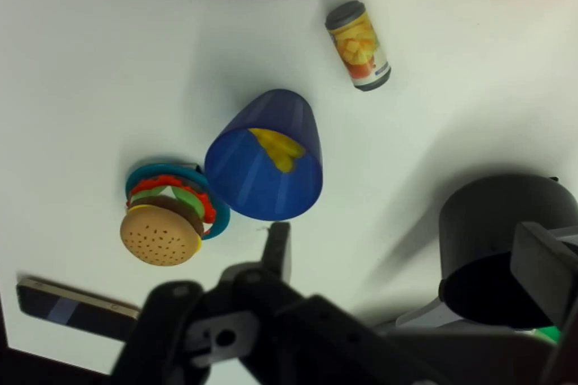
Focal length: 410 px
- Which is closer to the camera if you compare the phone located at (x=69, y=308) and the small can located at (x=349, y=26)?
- the small can
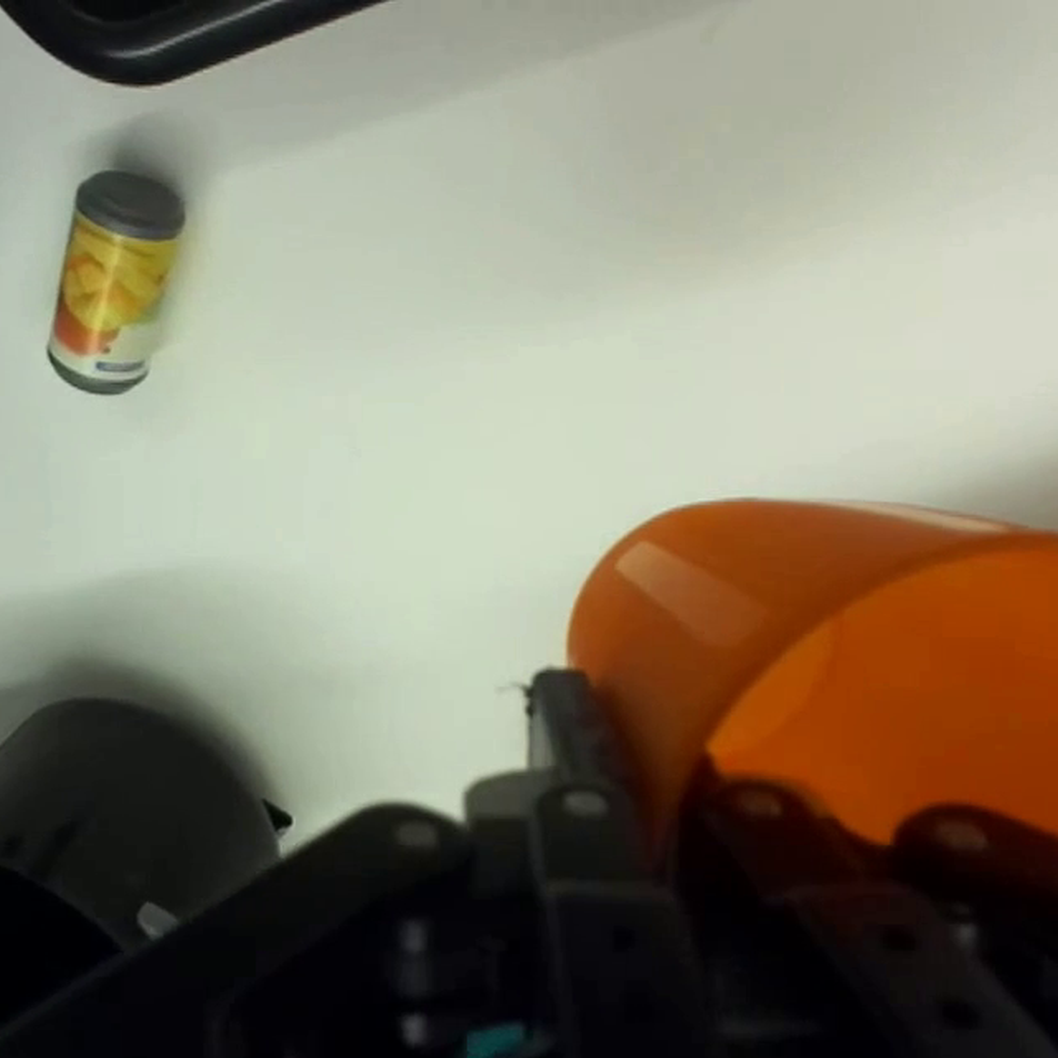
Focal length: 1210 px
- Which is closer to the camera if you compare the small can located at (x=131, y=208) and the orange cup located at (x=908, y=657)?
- the orange cup
